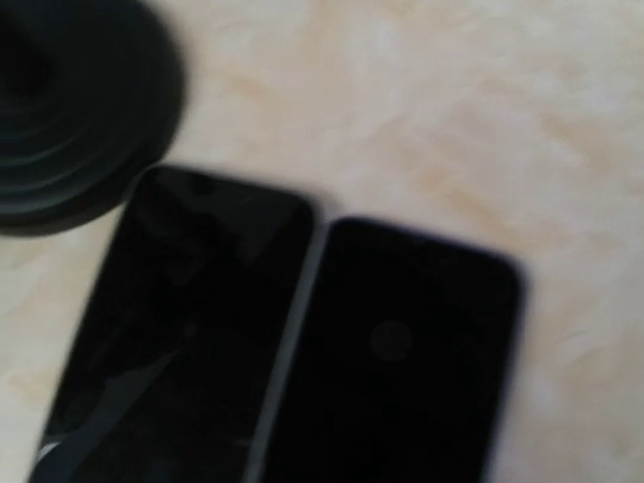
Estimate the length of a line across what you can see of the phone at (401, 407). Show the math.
Physical span ≈ 6.5 cm
Endpoints: (289, 377), (491, 431)
Span in pixels = √((491 − 289)² + (431 − 377)²) = 209 px
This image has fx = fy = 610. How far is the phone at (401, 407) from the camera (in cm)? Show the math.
Depth = focal length × physical span / span in pixels = 610 × 6.5 / 209 = 19.0 cm
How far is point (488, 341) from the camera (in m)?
0.19
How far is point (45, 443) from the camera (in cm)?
17.3
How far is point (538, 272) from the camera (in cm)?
21.1
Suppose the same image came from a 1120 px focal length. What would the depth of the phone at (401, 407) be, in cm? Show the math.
Depth = focal length × physical span / span in pixels = 1120 × 6.5 / 209 = 34.8 cm
